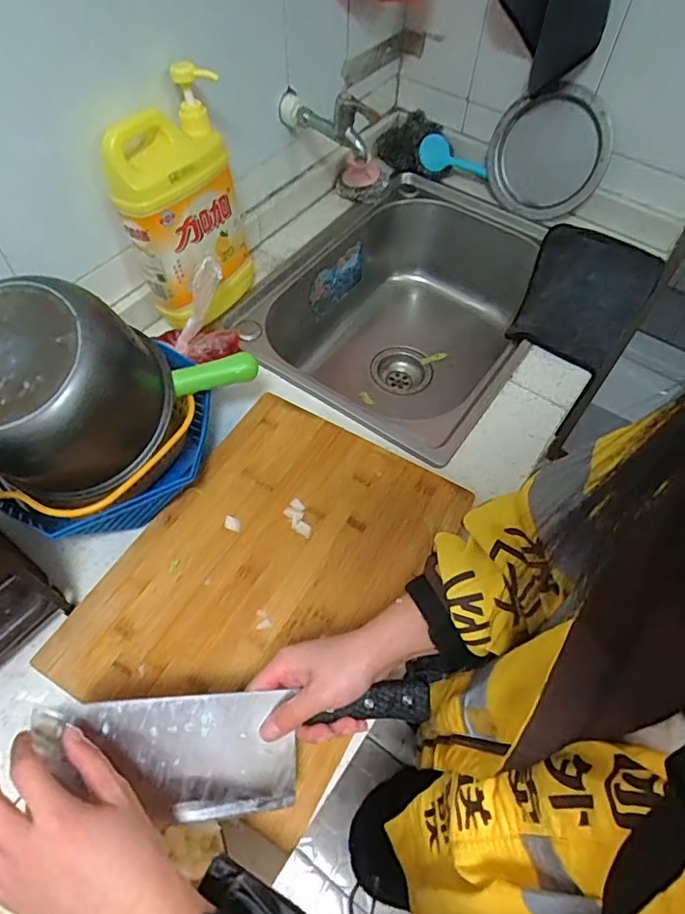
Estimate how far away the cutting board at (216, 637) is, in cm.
55.5
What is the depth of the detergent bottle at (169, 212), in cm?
67.1
